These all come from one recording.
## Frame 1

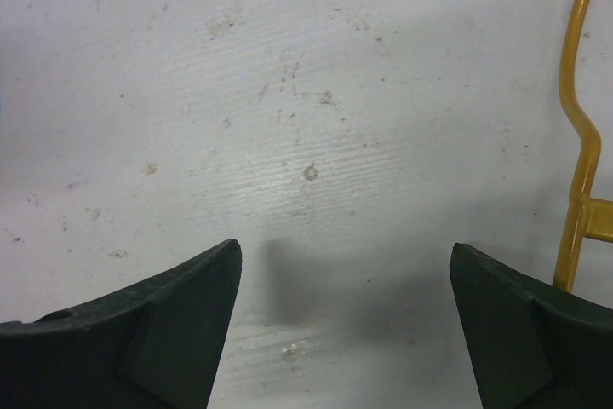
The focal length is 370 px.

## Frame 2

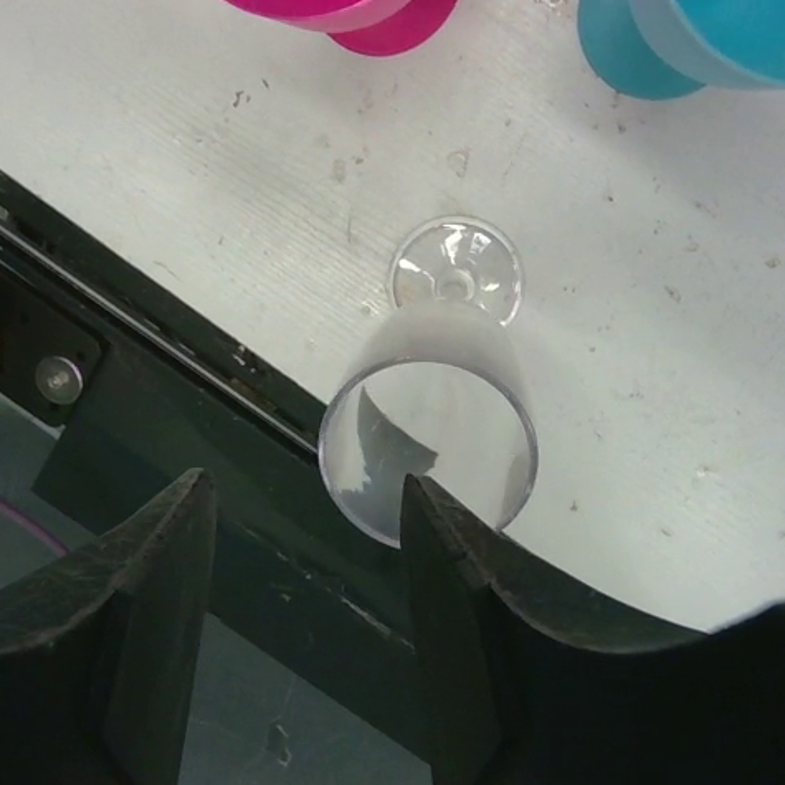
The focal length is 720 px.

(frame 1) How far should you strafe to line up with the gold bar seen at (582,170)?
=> My estimate is 0.098 m right.
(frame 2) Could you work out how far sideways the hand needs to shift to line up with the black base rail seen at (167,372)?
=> I'd say 0.085 m left.
